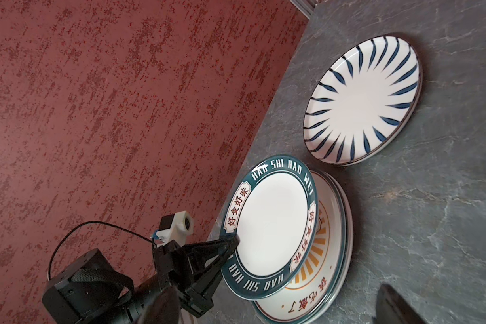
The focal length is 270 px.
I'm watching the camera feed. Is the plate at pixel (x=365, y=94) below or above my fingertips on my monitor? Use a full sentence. The plate at pixel (x=365, y=94) appears above the fingertips in the picture.
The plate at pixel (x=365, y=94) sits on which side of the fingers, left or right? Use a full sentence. Aligning the TCP with the plate at pixel (x=365, y=94) requires a shift to the right.
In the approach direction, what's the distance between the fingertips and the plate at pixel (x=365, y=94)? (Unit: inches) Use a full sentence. Along where the gripper points, the separation between its tips and the plate at pixel (x=365, y=94) is 13.0 inches.
